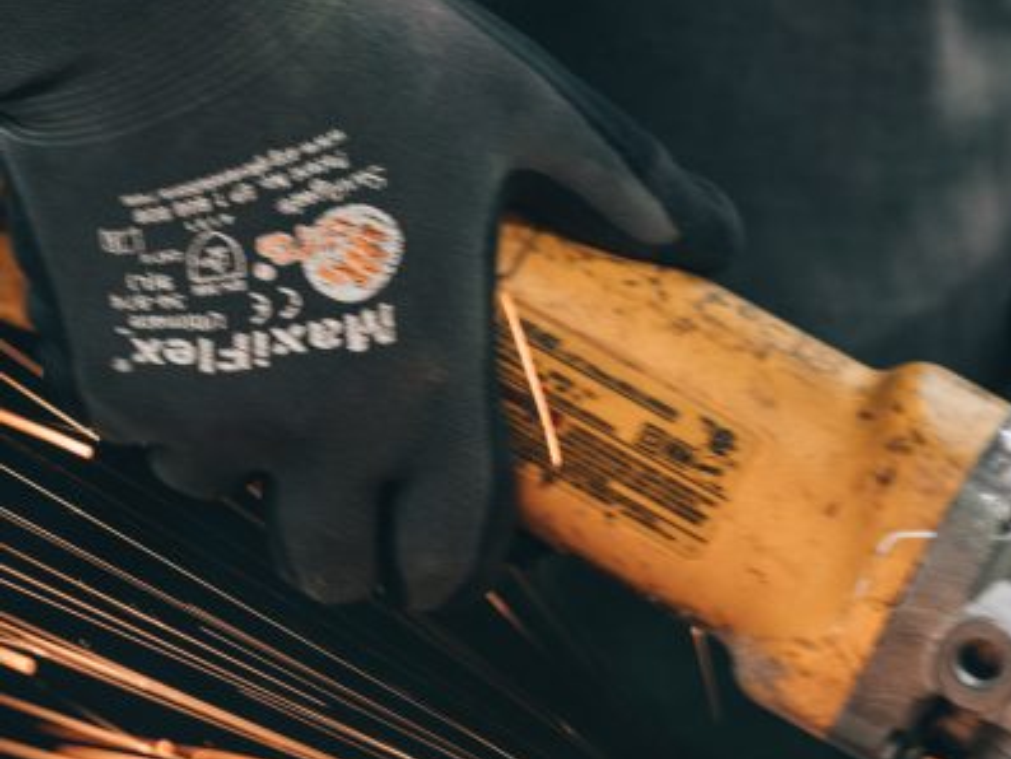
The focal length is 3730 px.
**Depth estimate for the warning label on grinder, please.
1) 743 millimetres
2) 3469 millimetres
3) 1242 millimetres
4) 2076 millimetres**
1

